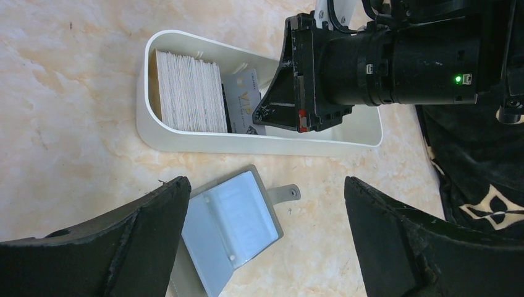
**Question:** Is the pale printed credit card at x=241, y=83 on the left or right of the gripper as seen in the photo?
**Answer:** Left, that's it.

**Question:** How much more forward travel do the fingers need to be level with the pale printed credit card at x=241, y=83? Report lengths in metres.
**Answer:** Roughly 0.177 metres.

